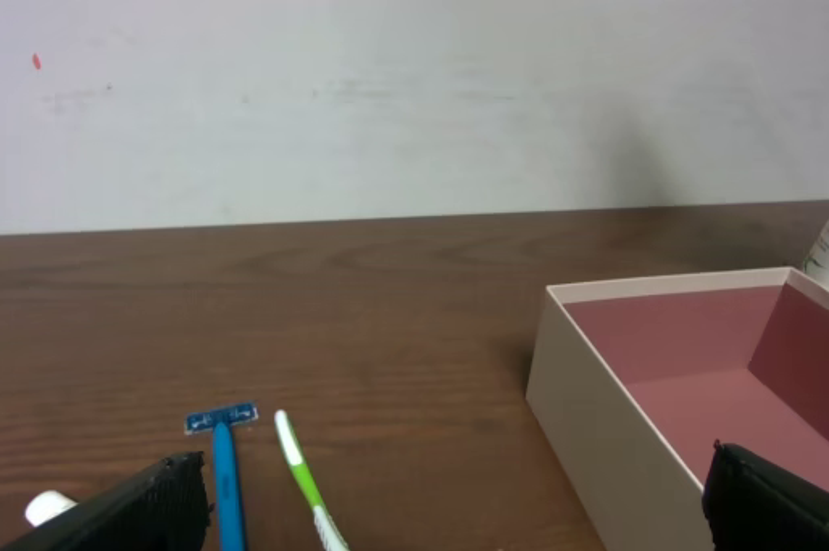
the box at (734, 356)/the toothbrush at (329, 538) closer to jaws:
toothbrush
